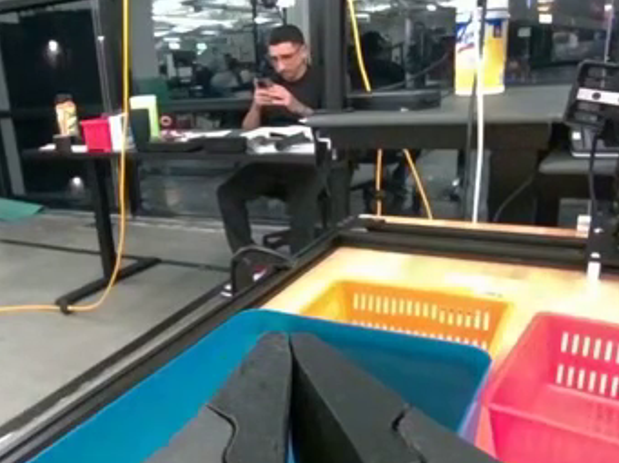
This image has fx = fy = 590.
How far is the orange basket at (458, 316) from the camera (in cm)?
49.2
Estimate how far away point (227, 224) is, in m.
3.033
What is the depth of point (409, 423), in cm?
6.9
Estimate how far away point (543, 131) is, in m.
0.983
